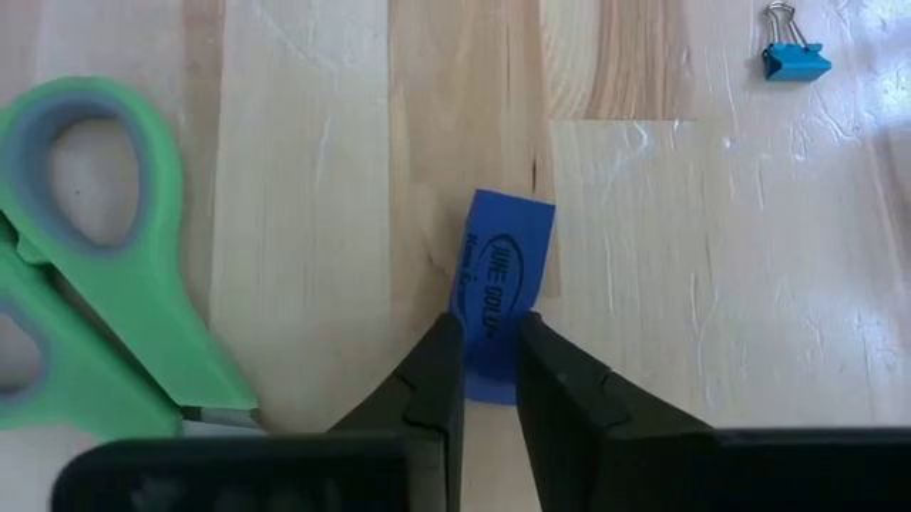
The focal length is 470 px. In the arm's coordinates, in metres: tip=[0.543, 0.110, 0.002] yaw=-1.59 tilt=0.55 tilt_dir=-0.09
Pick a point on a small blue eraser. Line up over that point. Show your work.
Small blue eraser: pixel (500, 292)
Spot straight below the gripper: (501, 334)
Offset right in the picture ≈ -0.001 m
Offset up in the picture ≈ 0.009 m
Picture right, in the arm's axes = (cos(yaw), sin(yaw)) = (cos(-1.59), sin(-1.59)) = (-0.019, -1.000)
Picture up, in the arm's axes = (-sin(yaw), cos(yaw)) = (1.000, -0.019)
Move = offset right × picture right + offset up × picture up = -0.001 × (-0.019, -1.000) + 0.009 × (1.000, -0.019) = (0.009, 0.001) m
Goal = tip + move = (0.543, 0.110) + (0.009, 0.001) = (0.552, 0.111) m
Length of the move = √(0.009² + 0.001²) = 0.009 m
Lined up to begin with (within 0.02 m)? 0.009 < 0.02, so yes
